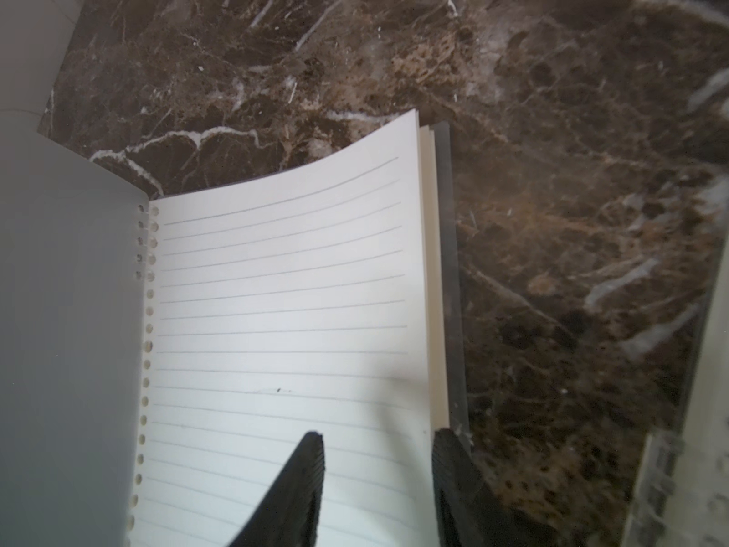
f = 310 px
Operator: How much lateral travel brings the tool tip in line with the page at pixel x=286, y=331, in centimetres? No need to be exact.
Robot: I'd say 4 cm left.
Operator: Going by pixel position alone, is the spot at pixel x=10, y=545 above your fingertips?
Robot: No.
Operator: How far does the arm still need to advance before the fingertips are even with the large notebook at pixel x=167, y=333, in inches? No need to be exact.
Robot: 3 in forward.
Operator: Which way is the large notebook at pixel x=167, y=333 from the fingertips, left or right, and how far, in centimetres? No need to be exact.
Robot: 12 cm left to line up with the large notebook at pixel x=167, y=333.
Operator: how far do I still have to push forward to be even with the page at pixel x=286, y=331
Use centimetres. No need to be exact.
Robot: Around 5 cm to go.
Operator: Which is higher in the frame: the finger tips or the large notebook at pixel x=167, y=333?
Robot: The large notebook at pixel x=167, y=333 is higher in the frame.
